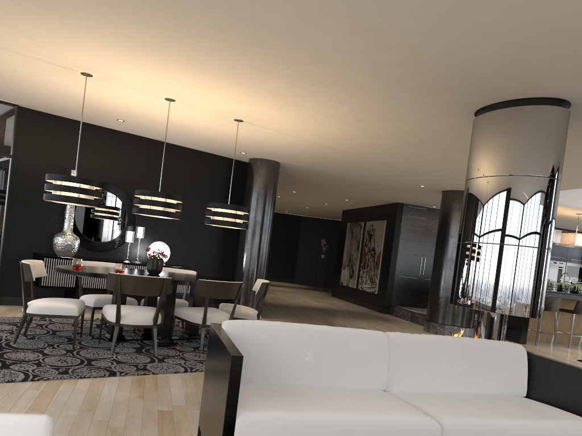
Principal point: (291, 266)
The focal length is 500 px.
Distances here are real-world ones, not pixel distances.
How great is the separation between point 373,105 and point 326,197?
26.1 feet

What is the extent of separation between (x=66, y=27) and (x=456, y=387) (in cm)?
389

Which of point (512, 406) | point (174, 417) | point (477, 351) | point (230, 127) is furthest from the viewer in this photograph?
point (230, 127)

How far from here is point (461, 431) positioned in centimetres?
233

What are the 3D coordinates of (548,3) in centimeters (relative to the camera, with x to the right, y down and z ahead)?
(142, -145, 277)

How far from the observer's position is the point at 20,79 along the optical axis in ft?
18.1

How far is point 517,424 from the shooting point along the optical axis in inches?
95.2

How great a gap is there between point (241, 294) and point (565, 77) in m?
5.98

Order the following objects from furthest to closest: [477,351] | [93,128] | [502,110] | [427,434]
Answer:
[93,128] > [502,110] > [477,351] > [427,434]

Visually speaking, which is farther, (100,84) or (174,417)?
(100,84)

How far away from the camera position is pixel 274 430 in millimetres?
2085

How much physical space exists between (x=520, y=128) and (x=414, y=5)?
1805 mm

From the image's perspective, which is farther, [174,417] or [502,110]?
[502,110]

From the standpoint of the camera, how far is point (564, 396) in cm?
286

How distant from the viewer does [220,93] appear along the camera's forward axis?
5.18 metres

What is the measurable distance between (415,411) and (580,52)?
2.64 m

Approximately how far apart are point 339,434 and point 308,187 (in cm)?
959

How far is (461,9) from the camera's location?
2956mm

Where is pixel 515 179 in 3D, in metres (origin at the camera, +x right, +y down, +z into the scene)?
(1.91, -0.74, 4.26)

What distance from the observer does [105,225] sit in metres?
7.65

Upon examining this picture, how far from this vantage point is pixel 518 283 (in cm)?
422

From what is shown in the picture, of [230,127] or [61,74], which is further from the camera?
[230,127]

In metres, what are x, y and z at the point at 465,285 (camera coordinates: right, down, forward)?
(1.59, 0.18, 4.56)
